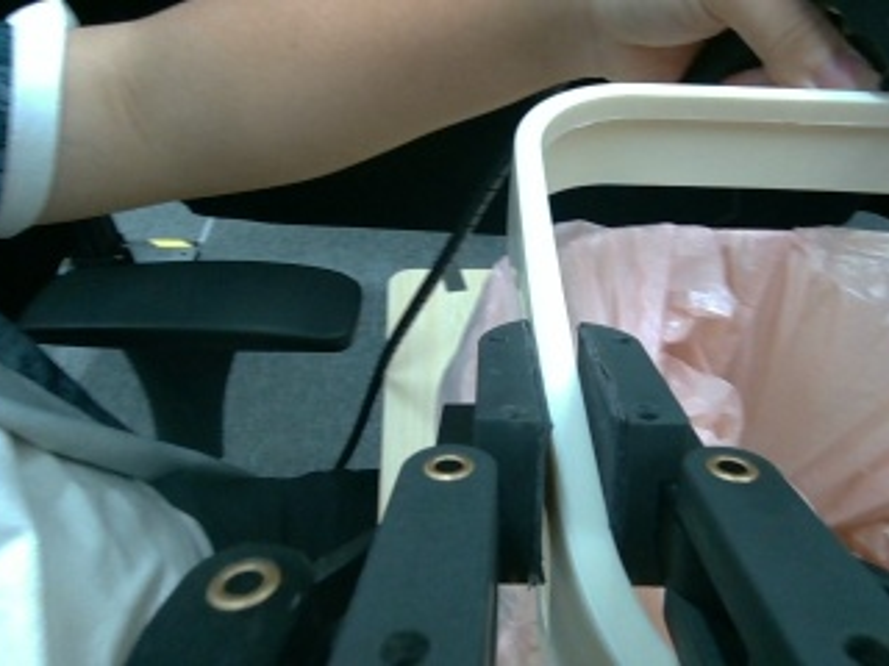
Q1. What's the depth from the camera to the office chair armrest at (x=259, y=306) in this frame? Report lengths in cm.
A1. Approximately 49.2 centimeters.

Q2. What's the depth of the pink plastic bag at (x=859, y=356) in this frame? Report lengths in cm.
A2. Approximately 21.4 centimeters.

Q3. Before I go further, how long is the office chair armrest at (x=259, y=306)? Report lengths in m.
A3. It's 0.254 meters long.

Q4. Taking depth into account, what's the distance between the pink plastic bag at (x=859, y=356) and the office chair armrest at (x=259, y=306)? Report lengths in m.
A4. Approximately 0.429 meters.

